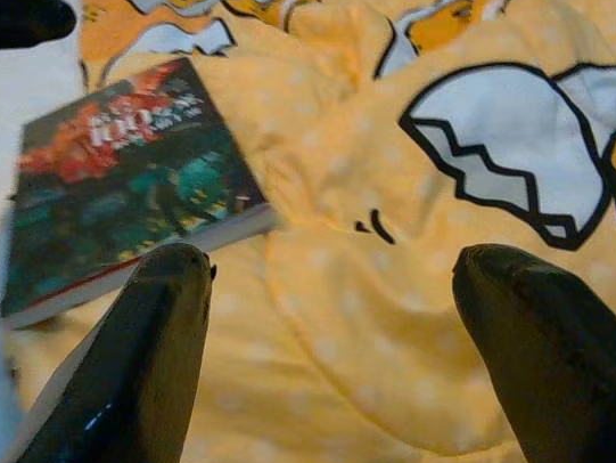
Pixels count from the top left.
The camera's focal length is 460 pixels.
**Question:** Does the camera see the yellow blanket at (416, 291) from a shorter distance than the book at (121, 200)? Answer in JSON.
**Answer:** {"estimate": true}

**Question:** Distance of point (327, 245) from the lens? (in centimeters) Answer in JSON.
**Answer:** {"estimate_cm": 23.4}

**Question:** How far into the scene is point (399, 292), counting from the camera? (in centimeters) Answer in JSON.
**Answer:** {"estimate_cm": 22.0}

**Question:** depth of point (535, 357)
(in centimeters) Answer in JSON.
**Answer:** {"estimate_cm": 7.4}

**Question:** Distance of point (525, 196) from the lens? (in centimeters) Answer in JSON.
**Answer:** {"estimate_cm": 24.1}

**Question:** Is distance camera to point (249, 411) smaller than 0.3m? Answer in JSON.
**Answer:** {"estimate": true}

